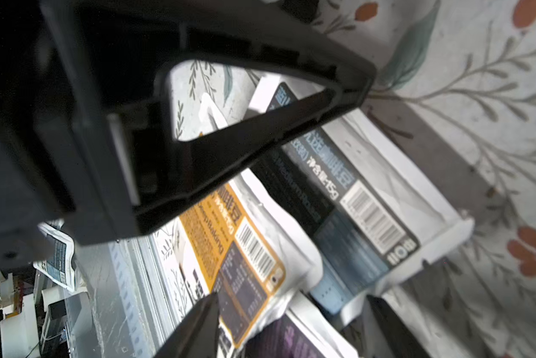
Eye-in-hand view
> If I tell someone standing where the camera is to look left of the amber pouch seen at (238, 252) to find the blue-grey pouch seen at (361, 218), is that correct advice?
No.
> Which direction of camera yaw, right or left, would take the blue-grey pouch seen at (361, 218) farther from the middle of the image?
Left.
